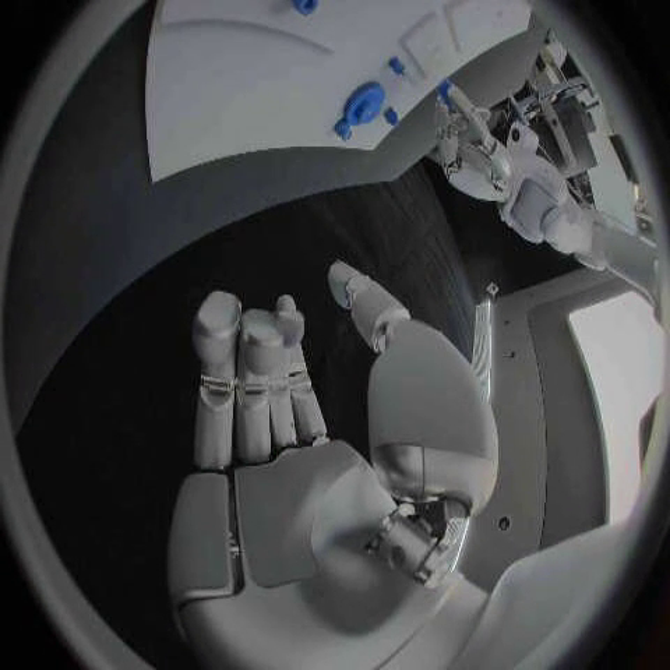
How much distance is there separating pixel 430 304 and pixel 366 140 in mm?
1348

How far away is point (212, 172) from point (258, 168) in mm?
67

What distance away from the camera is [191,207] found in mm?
171

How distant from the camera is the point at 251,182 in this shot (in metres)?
0.22

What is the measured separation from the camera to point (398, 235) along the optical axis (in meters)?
1.21

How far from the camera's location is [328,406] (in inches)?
23.09

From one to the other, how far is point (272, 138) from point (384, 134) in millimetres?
257

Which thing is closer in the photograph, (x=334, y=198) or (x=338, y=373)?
(x=338, y=373)

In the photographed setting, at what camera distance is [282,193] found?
0.30m

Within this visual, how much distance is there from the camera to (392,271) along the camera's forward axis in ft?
3.46

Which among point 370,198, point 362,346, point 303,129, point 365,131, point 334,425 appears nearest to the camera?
point 303,129

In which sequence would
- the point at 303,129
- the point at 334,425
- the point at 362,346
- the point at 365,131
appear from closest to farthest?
the point at 303,129 < the point at 365,131 < the point at 334,425 < the point at 362,346

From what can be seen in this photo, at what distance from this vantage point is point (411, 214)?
4.980ft

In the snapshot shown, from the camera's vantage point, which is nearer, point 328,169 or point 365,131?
point 365,131

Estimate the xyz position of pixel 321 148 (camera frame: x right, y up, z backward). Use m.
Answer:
(-0.012, 0.238, -0.246)

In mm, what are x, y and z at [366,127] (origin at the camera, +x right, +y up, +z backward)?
(61, 275, -238)

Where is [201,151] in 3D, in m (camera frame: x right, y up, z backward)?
(-0.115, 0.131, -0.115)

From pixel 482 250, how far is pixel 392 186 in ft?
8.05

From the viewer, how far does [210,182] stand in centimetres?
16.3

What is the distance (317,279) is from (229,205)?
44.9 centimetres

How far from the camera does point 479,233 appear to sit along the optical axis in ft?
8.06

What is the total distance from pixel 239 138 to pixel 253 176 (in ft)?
0.26

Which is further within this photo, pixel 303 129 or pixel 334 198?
pixel 334 198
